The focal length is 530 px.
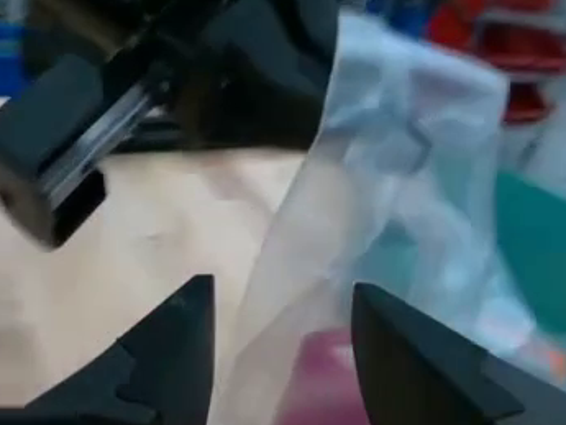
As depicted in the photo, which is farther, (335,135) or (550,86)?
(550,86)

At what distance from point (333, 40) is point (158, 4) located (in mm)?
56

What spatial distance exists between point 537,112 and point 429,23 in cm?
97.7

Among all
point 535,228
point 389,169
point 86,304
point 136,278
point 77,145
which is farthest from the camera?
point 535,228

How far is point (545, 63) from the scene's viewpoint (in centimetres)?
333.6

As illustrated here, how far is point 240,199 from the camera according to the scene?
23.18 inches

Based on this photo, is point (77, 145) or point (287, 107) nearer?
point (77, 145)

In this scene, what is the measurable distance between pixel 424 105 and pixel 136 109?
92mm

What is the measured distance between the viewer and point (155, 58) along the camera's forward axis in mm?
151

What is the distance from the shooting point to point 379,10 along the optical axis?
343.1cm

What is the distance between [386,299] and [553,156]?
4.394 metres

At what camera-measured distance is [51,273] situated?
1.346ft

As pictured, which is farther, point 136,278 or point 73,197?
point 136,278

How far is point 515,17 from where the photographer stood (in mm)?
2992

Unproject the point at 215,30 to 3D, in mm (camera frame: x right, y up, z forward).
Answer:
(-19, 50, 144)

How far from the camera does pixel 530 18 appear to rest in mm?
3069

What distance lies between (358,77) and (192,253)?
0.338m

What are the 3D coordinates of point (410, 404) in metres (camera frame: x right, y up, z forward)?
(0.019, -0.028, 0.080)

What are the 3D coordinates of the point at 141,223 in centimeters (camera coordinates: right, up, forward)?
(-13.6, -1.1, 50.1)

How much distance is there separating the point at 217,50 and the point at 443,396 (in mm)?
109

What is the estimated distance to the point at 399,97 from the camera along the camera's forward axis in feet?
0.573

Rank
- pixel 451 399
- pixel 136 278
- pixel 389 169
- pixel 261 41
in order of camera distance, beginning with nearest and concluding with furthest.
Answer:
pixel 451 399 → pixel 261 41 → pixel 389 169 → pixel 136 278

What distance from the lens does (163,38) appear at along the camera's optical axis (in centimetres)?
14.5
